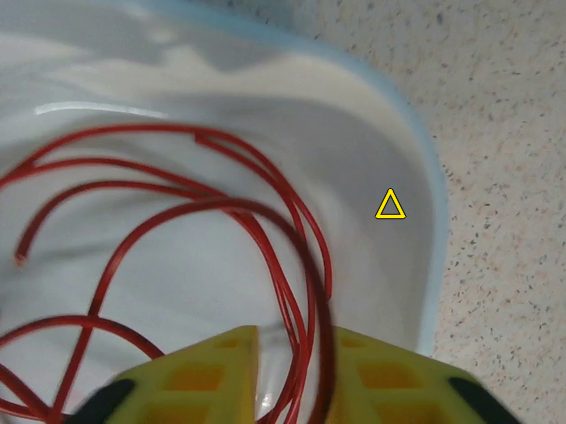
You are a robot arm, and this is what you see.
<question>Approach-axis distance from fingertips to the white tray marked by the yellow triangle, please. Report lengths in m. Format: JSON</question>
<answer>{"value_m": 0.037}</answer>
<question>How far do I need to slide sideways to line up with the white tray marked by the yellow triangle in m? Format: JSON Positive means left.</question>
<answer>{"left_m": -0.034}</answer>
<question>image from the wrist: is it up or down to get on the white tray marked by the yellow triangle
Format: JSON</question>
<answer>{"value": "up"}</answer>
